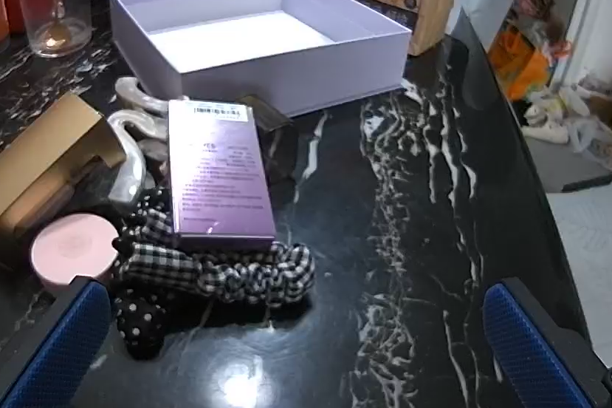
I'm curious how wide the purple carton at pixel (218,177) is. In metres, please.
~0.050 metres
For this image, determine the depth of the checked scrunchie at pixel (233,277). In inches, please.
~8.1 inches
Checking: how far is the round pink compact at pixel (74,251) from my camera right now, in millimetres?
~208 millimetres
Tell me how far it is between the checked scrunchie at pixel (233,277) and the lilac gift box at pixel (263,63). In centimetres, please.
~17.0 centimetres
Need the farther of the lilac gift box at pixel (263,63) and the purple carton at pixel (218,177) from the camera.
the lilac gift box
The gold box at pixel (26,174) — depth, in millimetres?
~211 millimetres
